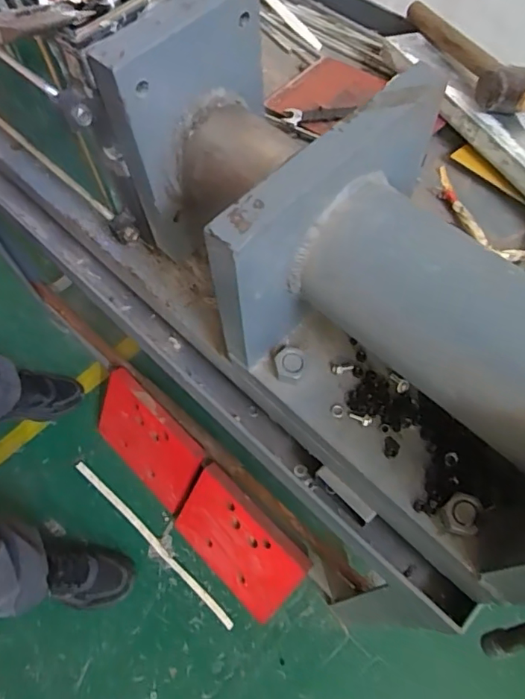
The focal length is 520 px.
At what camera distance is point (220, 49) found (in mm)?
375

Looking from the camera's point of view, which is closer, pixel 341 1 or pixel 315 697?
pixel 341 1

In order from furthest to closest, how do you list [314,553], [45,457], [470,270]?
1. [45,457]
2. [314,553]
3. [470,270]

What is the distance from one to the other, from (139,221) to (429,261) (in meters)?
0.279

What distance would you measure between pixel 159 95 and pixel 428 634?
3.518 feet

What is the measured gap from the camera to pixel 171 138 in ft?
1.289

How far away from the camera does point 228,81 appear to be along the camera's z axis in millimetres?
401

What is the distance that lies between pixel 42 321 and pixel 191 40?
1.160 metres

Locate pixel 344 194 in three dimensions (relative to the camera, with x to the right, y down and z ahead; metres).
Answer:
(0.053, -0.101, 0.336)

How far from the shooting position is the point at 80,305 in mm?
1373

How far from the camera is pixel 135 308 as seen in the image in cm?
58.5

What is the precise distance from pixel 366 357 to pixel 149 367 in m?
0.968

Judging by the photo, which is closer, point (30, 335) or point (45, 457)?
point (45, 457)

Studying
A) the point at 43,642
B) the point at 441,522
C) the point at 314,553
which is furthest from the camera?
the point at 43,642

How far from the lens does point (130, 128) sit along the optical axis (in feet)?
1.204

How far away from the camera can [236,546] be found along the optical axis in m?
1.005

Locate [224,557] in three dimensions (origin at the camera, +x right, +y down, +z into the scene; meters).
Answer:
(-0.077, 0.418, 1.044)

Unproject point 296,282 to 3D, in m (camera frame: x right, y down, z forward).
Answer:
(0.024, -0.047, 0.365)

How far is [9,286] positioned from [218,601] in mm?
986

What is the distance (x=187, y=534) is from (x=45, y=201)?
0.778 metres

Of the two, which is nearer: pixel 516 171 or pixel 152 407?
pixel 516 171

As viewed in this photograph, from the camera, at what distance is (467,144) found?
0.652 meters

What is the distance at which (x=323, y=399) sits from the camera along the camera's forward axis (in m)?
0.411
